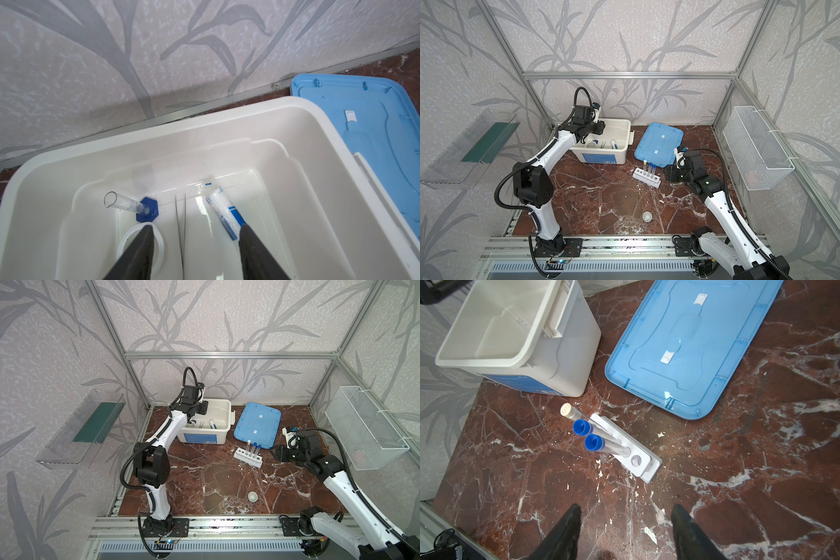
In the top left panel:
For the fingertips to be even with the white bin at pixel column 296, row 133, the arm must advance 5 in.
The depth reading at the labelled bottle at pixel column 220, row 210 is 11 in.
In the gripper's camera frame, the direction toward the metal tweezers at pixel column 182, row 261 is down.
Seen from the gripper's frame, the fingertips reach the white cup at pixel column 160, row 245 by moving 2 in to the left, 6 in down and 4 in forward.
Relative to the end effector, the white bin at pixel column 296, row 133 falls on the right.
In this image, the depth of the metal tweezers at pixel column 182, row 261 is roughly 11 in.
